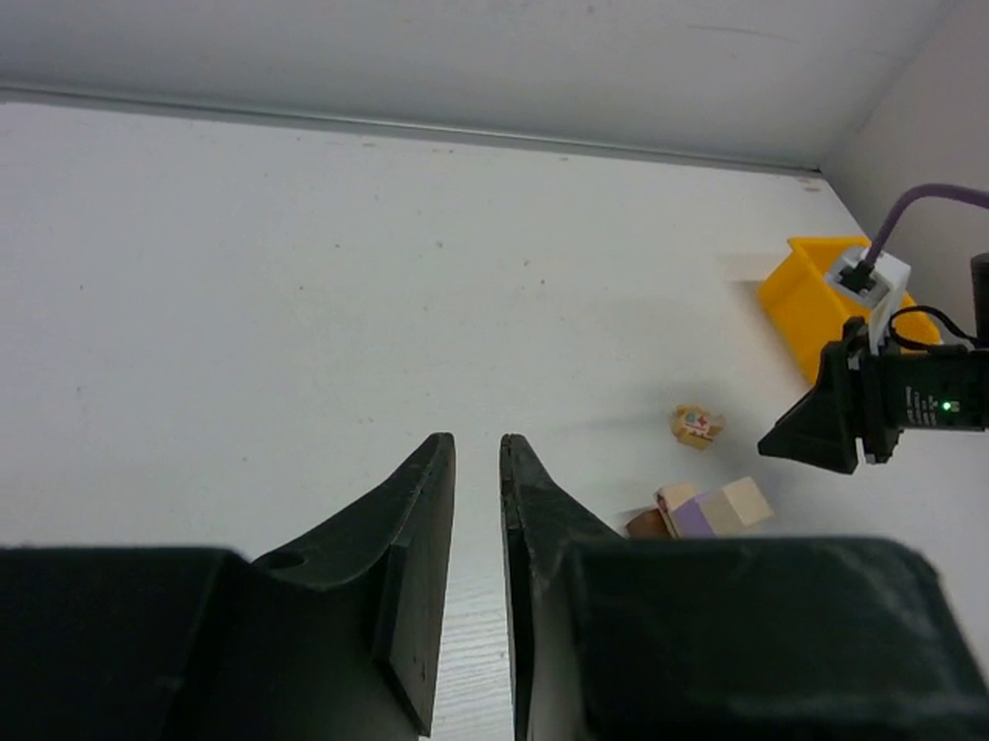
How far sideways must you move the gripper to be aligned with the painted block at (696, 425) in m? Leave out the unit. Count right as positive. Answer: +0.18
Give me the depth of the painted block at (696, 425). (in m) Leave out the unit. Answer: 0.52
